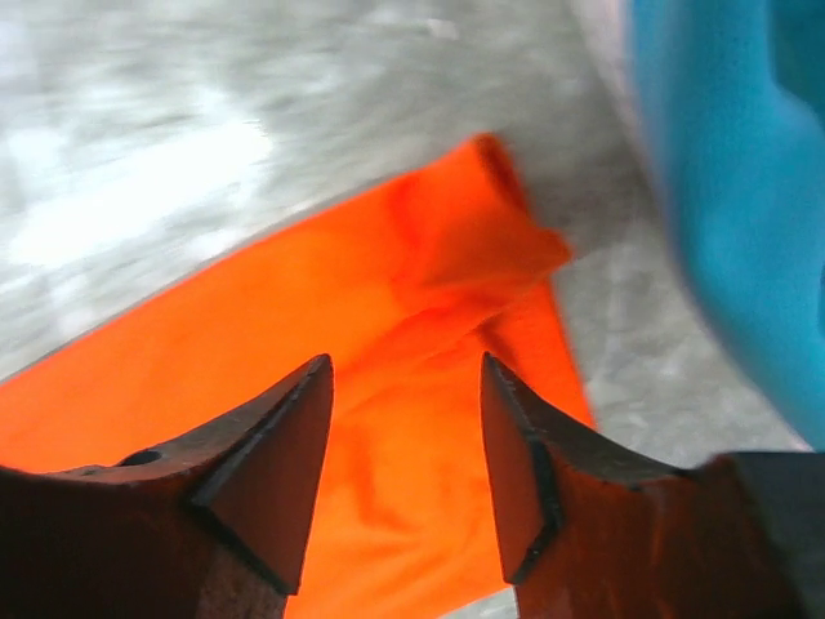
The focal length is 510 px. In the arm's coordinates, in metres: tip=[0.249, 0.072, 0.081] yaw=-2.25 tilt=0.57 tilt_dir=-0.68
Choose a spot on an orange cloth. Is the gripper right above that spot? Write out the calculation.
Orange cloth: pixel (419, 276)
Spot straight below the gripper: (412, 306)
Offset right in the image ≈ 0.003 m
Offset up in the image ≈ 0.013 m
Image right, in the arm's axes = (cos(yaw), sin(yaw)) = (cos(-2.25), sin(-2.25)) = (-0.628, -0.778)
Image up, in the arm's axes = (-sin(yaw), cos(yaw)) = (0.778, -0.628)
Move = offset right * image right + offset up * image up = 0.003 * (-0.628, -0.778) + 0.013 * (0.778, -0.628) = (0.008, -0.010) m
Target = tip + move = (0.249, 0.072) + (0.008, -0.010) = (0.257, 0.062) m
Length of the move = sqrt(0.008^2 + (-0.010)^2) = 0.013 m
Lined up (within 0.02 m)? 0.013 < 0.02, so yes
